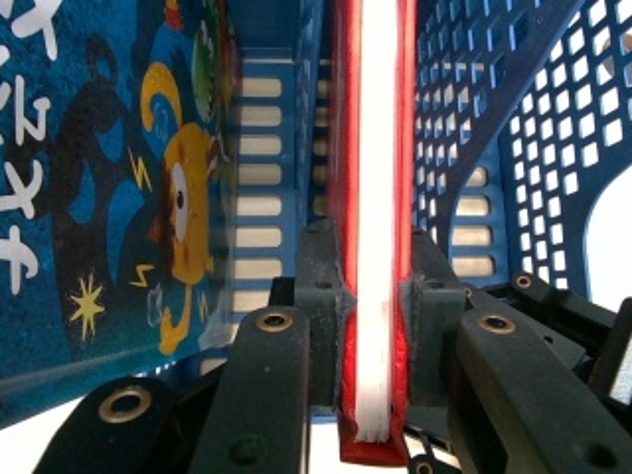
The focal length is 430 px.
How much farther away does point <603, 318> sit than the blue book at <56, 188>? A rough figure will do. about 4 centimeters
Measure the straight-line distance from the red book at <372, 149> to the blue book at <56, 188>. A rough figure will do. about 8 centimeters
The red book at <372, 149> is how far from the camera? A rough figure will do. about 9 centimeters
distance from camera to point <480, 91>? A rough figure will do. about 20 centimeters
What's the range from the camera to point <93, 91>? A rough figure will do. about 12 centimeters
